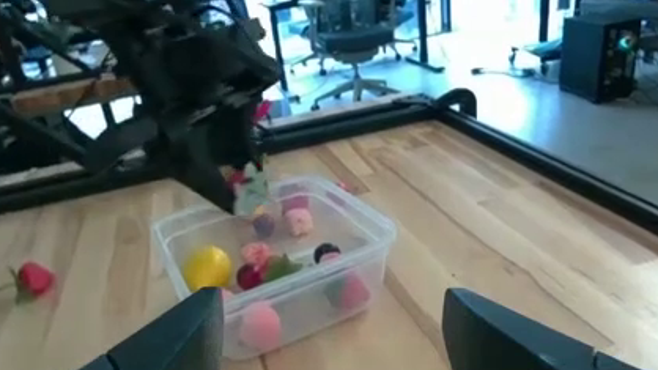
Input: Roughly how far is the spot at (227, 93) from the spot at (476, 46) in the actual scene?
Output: ~4.08 m
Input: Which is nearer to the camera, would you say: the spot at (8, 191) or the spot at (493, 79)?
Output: The spot at (8, 191) is closer.
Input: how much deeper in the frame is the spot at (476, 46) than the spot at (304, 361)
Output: The spot at (476, 46) is 3.79 m farther back.
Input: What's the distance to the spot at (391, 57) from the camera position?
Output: The spot at (391, 57) sits about 4.37 m away.
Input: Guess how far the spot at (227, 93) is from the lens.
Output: Roughly 0.39 m from the viewpoint.
